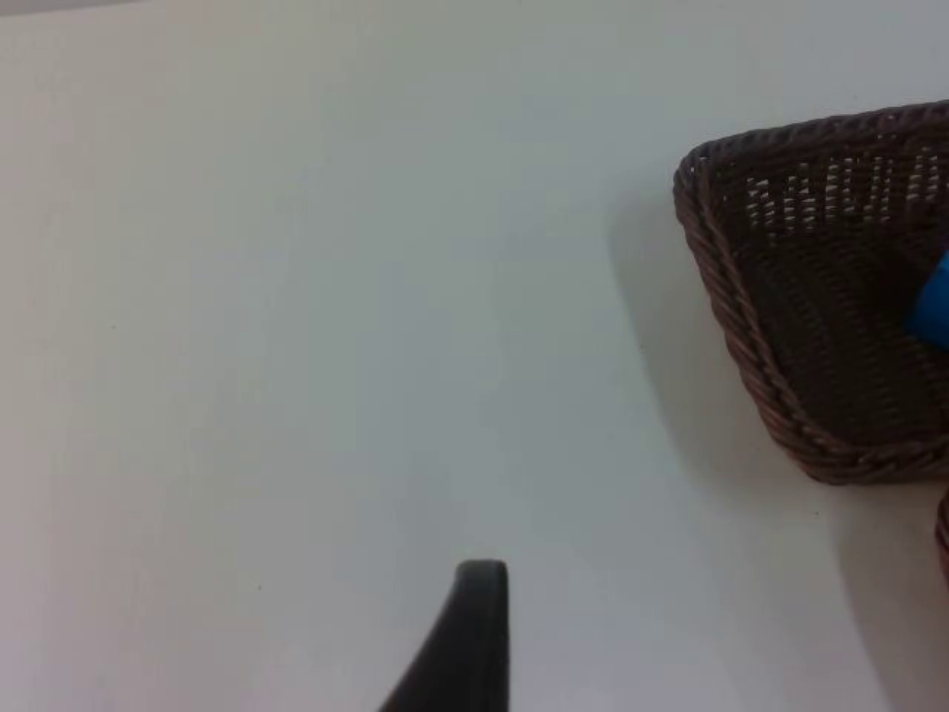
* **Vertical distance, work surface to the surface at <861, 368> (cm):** 1.8
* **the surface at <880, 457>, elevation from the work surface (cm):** 7.0
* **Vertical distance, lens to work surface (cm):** 39.9
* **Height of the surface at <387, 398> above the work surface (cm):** 0.0
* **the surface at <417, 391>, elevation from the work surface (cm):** 0.0
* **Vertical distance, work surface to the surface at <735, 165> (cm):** 6.3
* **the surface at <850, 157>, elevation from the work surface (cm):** 5.7
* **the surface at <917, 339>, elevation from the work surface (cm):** 1.8
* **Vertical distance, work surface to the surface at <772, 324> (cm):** 1.6
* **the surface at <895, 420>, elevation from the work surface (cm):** 1.8
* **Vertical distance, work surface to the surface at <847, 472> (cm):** 6.8
